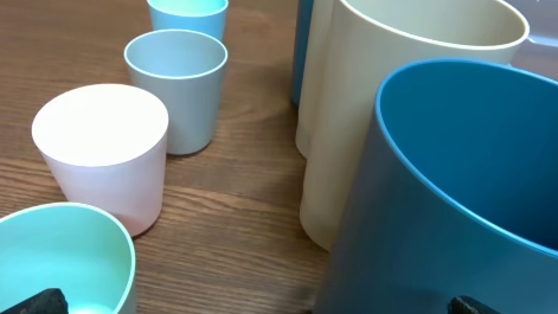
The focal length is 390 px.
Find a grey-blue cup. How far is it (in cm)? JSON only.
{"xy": [175, 58], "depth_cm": 32.7}
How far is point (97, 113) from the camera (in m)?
0.23
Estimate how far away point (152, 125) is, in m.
0.23
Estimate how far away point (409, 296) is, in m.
0.11
